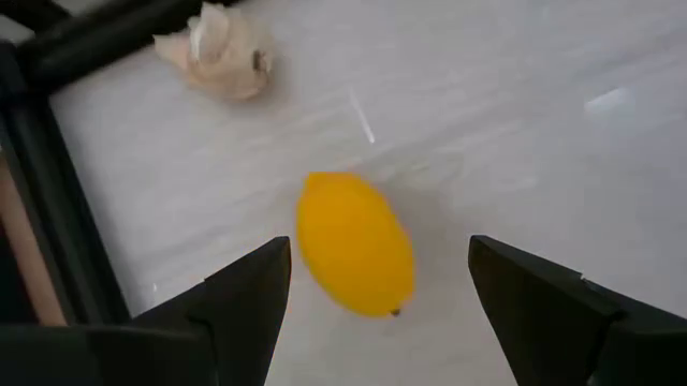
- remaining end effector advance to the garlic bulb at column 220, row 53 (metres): 0.064
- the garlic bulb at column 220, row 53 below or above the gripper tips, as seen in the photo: above
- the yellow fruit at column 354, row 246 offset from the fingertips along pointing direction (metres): 0.027
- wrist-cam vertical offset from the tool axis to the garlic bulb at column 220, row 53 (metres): 0.063 up
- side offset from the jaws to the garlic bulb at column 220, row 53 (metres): 0.065 left
